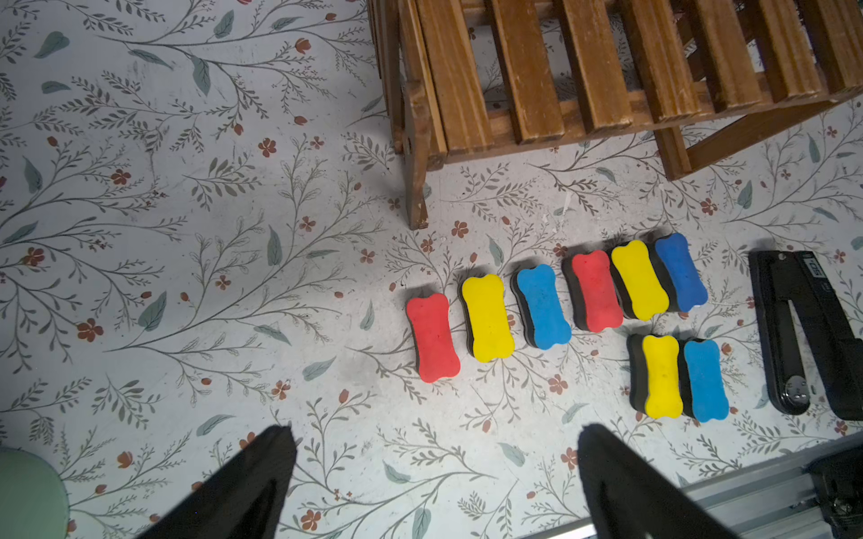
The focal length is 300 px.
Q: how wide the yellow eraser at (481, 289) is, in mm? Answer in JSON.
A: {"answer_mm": 35}
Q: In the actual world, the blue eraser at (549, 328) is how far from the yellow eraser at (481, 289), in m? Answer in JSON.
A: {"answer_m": 0.071}
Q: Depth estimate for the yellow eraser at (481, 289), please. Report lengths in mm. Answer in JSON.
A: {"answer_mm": 271}
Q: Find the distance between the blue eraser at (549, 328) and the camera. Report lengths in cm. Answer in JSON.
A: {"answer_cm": 27.4}
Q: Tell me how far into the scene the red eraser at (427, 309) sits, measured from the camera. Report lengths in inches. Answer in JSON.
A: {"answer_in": 10.4}
